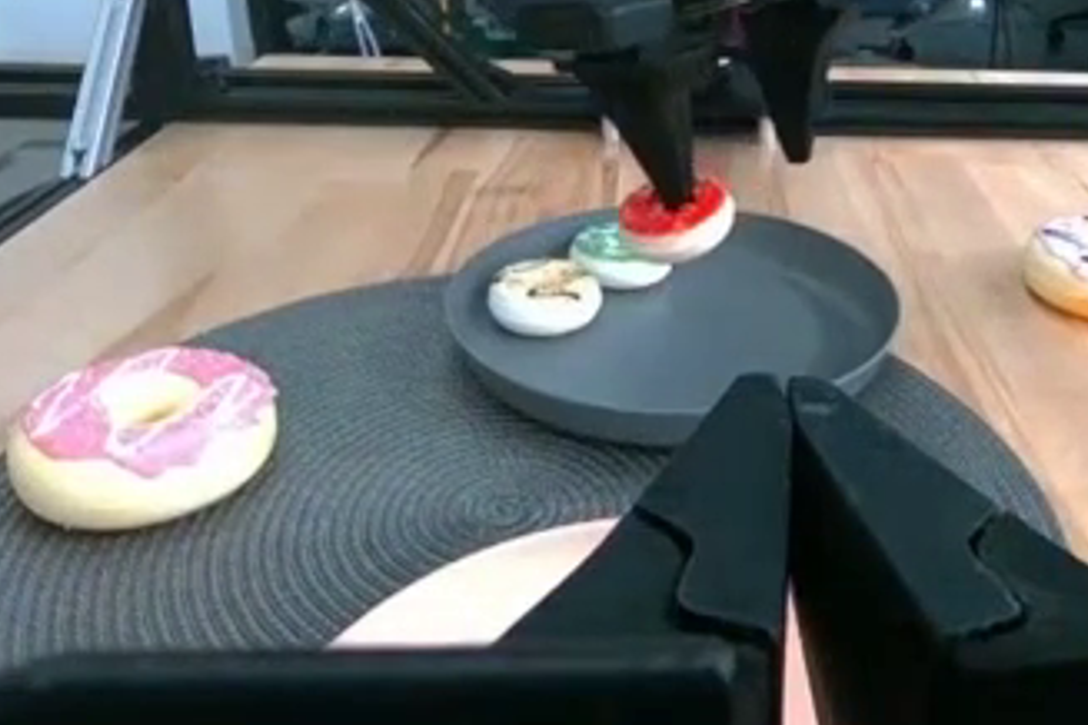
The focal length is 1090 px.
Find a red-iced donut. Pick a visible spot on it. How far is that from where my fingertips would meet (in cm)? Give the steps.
Where the fingertips would meet: at (792, 418), depth ≈ 10.9 cm
Red-iced donut: at (677, 234), depth ≈ 44.6 cm
Ahead = object depth - fingertip depth = 44.6 - 10.9 = 33.7 cm
Right of the fingertips ≈ -1.5 cm
Down from the fingertips ≈ -1.8 cm
Total distance = √(ahead² + right² + down²) = √(33.7² + (-1.5)² + (-1.8)²) = 33.8 cm
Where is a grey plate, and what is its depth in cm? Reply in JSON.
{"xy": [780, 307], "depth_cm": 49.7}
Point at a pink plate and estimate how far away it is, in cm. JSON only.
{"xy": [460, 606], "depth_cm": 29.4}
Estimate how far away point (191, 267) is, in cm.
53.4
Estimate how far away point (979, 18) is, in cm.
319.0
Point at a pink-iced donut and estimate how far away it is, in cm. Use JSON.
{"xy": [144, 434], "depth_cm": 35.3}
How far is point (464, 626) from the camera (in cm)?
29.1
